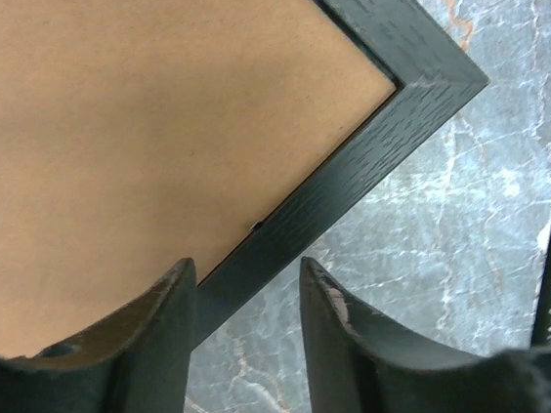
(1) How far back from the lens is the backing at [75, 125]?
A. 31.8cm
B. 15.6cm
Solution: B
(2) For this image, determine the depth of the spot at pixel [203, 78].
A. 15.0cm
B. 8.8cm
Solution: A
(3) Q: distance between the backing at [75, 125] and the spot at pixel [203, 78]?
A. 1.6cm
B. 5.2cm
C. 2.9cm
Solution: B
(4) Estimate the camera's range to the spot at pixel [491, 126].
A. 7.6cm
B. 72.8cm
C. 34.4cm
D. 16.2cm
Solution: D
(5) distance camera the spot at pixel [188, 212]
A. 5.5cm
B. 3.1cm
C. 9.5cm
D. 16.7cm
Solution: D
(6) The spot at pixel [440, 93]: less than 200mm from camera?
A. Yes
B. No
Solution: A
